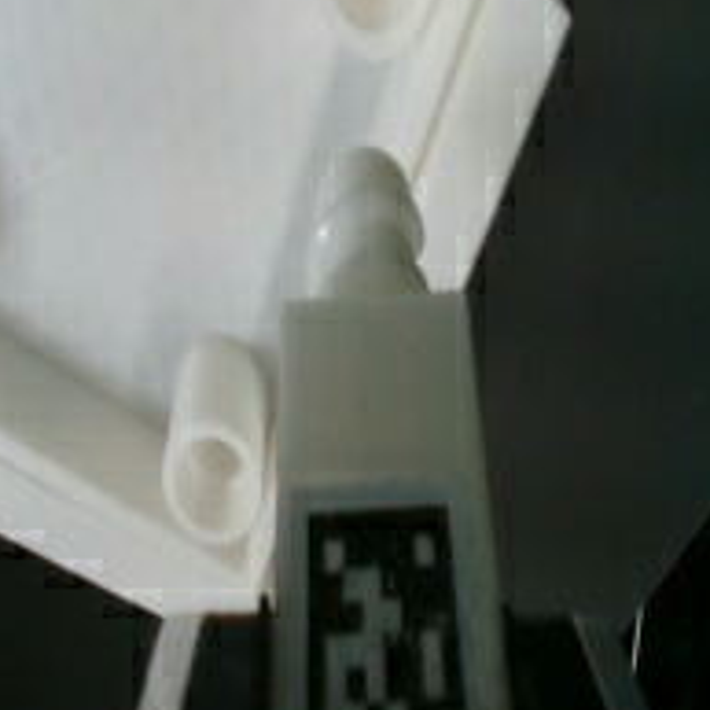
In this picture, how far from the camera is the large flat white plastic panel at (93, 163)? 18.5 centimeters
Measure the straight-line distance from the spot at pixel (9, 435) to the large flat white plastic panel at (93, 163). 5.8 centimeters
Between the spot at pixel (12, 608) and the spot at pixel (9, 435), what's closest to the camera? the spot at pixel (9, 435)
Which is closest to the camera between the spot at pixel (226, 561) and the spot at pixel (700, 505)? the spot at pixel (226, 561)
